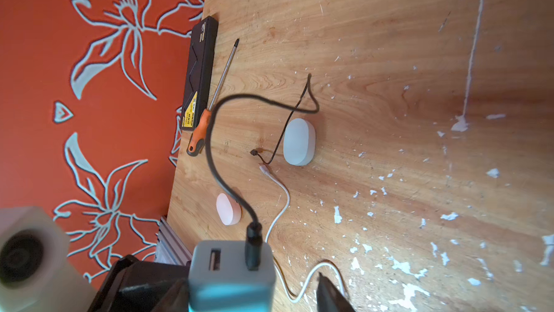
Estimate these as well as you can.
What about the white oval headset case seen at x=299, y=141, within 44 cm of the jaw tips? yep
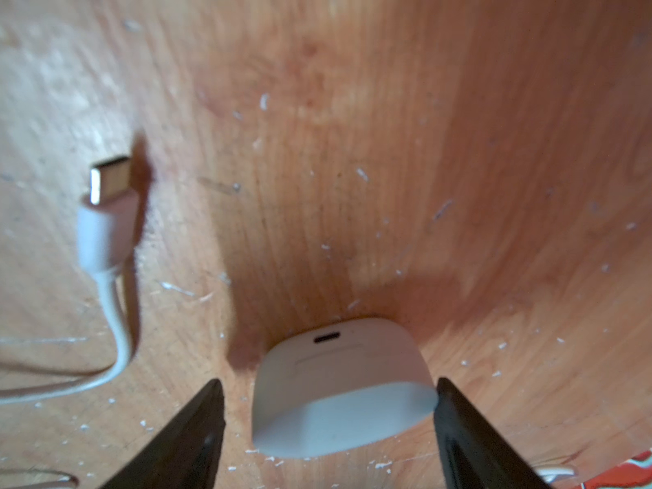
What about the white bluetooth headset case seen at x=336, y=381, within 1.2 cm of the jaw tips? nope
